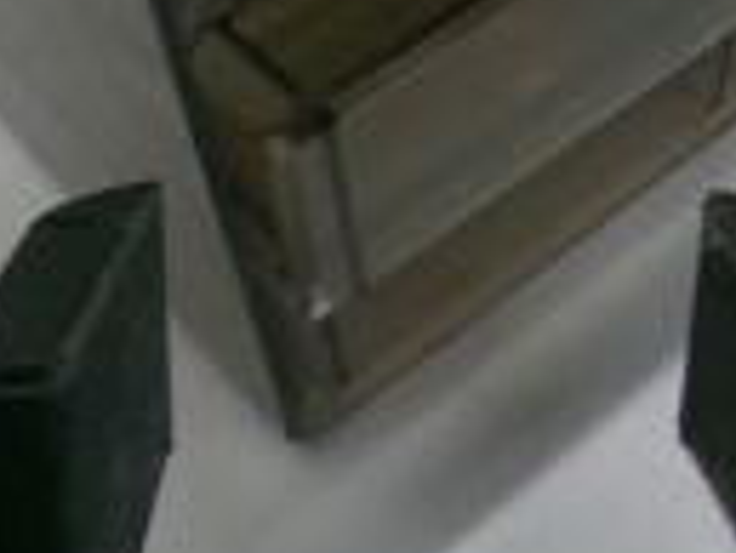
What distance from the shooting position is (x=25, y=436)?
0.077 metres

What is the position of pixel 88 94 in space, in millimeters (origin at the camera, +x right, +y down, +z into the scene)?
(-31, -20, 139)

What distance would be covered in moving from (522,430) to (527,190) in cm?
3.2

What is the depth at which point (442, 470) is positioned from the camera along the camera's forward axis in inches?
6.49

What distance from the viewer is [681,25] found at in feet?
0.481

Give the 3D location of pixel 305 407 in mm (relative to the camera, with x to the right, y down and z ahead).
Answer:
(-8, 17, 162)

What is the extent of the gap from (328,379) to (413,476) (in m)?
0.018

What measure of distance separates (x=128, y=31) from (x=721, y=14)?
75 millimetres

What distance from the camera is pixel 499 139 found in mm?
136

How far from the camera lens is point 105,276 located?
0.092 m

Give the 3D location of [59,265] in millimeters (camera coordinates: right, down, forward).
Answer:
(-23, -1, 93)

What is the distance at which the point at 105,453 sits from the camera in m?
0.085

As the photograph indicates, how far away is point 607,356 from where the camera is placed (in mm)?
172

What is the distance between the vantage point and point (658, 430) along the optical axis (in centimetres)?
16.5

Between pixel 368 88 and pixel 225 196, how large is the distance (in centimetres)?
2.0

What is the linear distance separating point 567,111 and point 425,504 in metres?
0.055

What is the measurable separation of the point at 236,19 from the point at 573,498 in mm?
81

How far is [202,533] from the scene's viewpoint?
0.163 m
